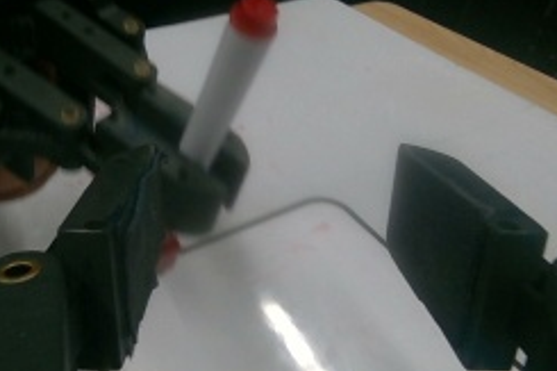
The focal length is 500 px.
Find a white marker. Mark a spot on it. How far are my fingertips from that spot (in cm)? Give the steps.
Where the fingertips would meet: at (276, 206), depth ~ 11.2 cm
White marker: at (244, 44), depth ~ 11.7 cm
Ahead = object depth - fingertip depth = 11.7 - 11.2 = 0.5 cm
Right of the fingertips ~ -0.7 cm
Down from the fingertips ~ -3.8 cm
Straight-line distance = sqrt(ahead**2 + right**2 + down**2) = sqrt(0.5**2 + (-0.7)**2 + (-3.8)**2) = 3.9 cm
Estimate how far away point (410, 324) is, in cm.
23.1
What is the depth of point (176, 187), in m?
0.138
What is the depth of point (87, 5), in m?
0.170
